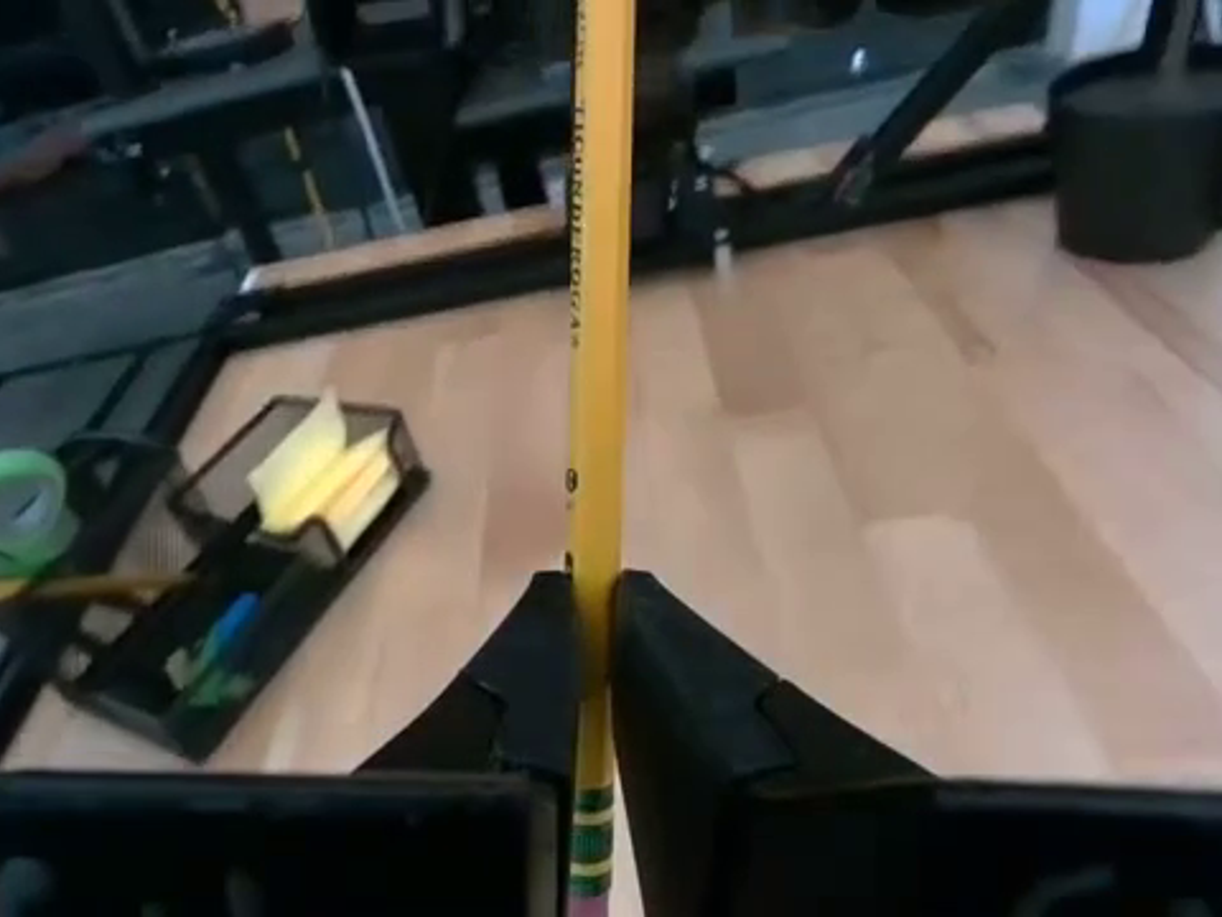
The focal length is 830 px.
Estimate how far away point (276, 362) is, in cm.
66.9
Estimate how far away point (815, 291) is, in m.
0.564
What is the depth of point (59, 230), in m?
3.301
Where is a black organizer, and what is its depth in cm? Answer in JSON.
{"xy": [166, 520], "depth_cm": 42.0}
